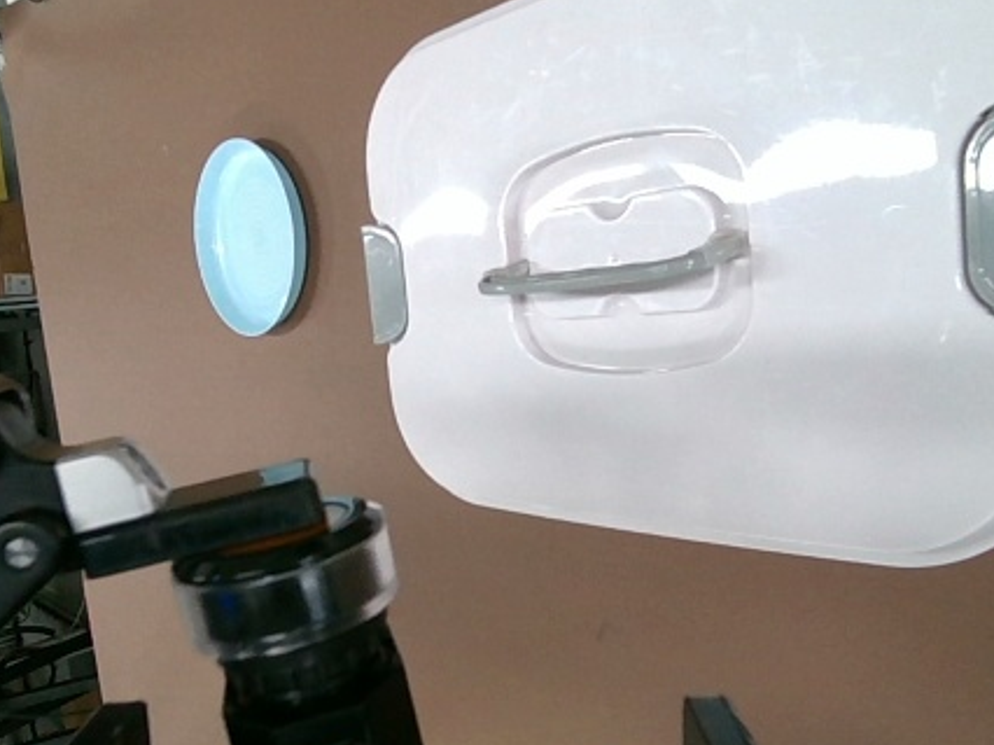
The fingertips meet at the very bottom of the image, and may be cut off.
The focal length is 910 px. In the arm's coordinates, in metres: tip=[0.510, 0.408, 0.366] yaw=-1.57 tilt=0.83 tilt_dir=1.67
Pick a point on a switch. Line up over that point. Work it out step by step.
Switch: pixel (309, 699)
Where the gripper would land: (899, 477)
Gap right in the picture ≈ -0.035 m
Gap up in the picture ≈ -0.011 m
Picture right, in the arm's axes = (cos(yaw), sin(yaw)) = (cos(-1.57), sin(-1.57)) = (0.001, -1.000)
Picture up, in the arm's axes = (-sin(yaw), cos(yaw)) = (1.000, 0.001)
Move = gap right × picture right + gap up × picture up = -0.035 × (0.001, -1.000) + (-0.011) × (1.000, 0.001) = (-0.011, 0.035) m
New position = tip + move = (0.510, 0.408) + (-0.011, 0.035) = (0.499, 0.443) m
Length of the move = √((-0.011)² + 0.035²) = 0.037 m
Lined up before the move (within 0.02 m)? 0.037 ≥ 0.02, so no
